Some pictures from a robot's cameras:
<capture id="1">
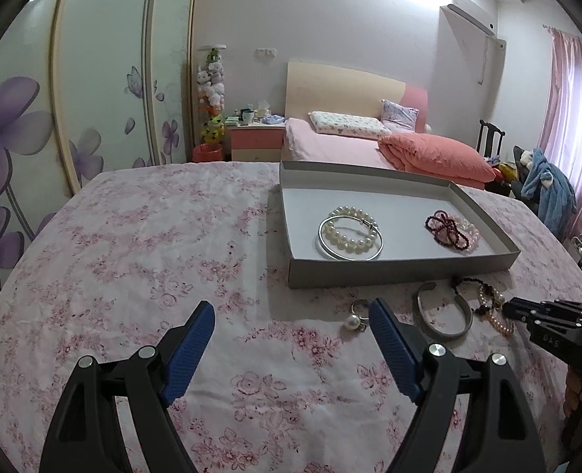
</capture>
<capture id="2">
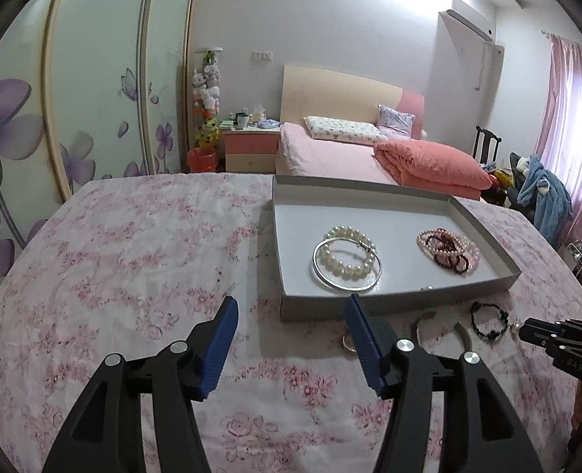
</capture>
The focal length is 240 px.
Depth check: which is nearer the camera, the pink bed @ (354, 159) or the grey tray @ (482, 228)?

the grey tray

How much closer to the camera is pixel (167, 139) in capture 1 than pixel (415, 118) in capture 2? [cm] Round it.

56 cm

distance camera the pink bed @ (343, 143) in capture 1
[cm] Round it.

158 cm

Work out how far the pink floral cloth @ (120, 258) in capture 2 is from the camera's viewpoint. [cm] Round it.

21 cm

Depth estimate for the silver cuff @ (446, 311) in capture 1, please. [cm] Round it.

19 cm

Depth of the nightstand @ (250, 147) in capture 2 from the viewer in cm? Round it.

186 cm

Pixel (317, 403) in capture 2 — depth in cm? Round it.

13 cm

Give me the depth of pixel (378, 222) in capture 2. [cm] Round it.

32 cm

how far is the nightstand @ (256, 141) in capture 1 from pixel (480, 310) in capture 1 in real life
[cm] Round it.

196 cm

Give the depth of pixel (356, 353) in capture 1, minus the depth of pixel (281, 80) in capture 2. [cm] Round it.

-167 cm

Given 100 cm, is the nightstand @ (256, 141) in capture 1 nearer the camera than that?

nope

